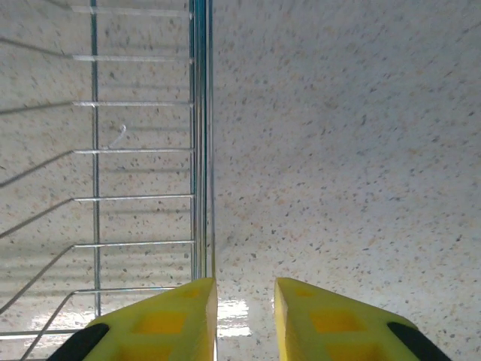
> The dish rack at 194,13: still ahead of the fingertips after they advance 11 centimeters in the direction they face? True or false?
True.
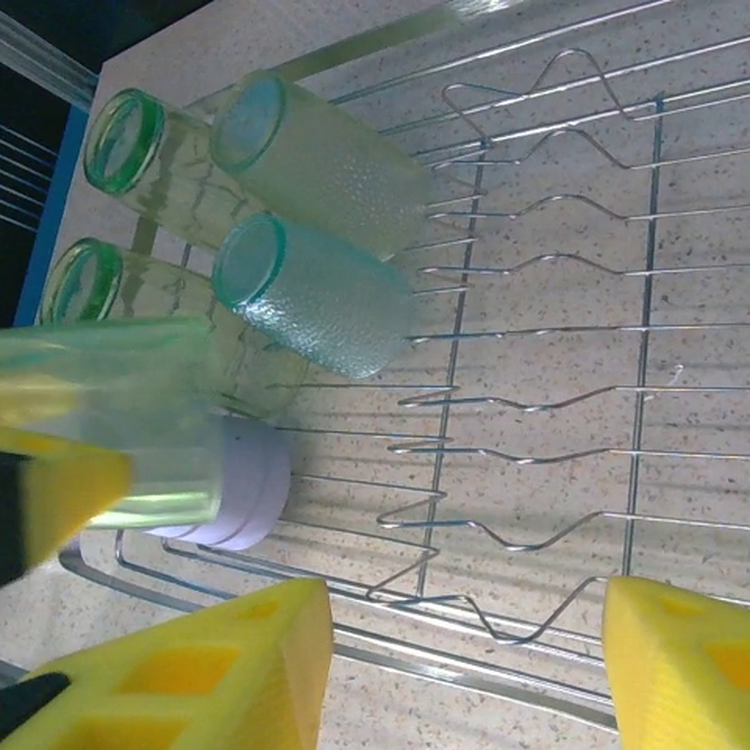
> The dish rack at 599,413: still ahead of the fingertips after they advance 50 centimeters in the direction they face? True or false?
False.
